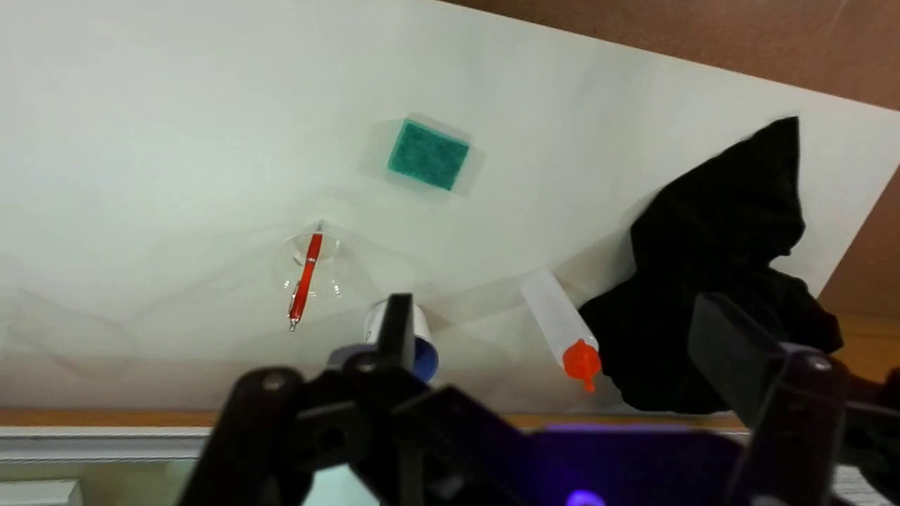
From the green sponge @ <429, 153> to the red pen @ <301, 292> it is 24.8 centimeters.
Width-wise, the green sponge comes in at 8.2 centimeters.
